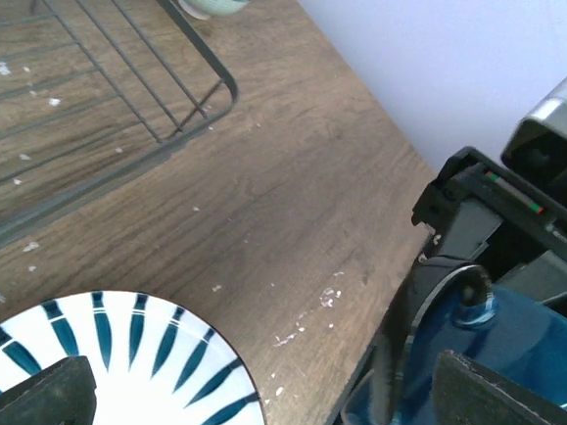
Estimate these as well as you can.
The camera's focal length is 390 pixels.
Question: When the striped plate seen at column 179, row 406 is dragged toward the photo's centre, which side of it trails, left or right?
Answer: Left.

Question: Dragging the striped plate seen at column 179, row 406 to the right in the image: away from the centre or toward the centre?
Answer: Toward the centre.

